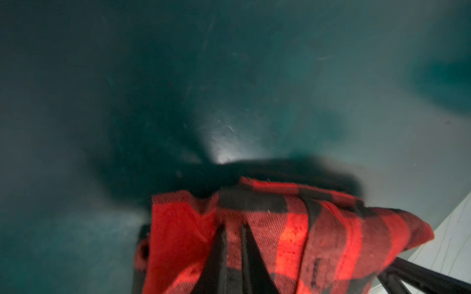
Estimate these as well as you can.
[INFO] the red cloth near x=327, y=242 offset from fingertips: Right by 6 cm, down by 1 cm, forward by 0 cm
